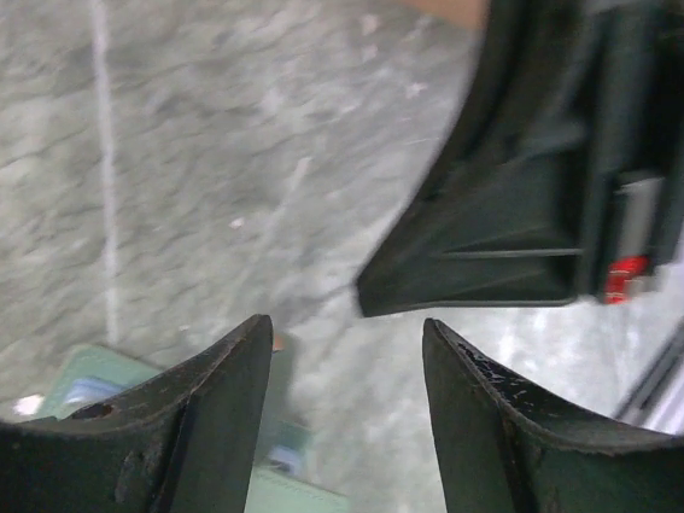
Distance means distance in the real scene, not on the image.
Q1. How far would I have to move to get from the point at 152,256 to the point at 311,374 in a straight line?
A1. That's roughly 9 centimetres.

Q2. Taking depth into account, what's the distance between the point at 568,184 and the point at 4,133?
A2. approx 18 centimetres

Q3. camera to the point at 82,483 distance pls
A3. 6 centimetres from the camera.

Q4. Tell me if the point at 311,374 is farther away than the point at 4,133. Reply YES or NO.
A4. YES

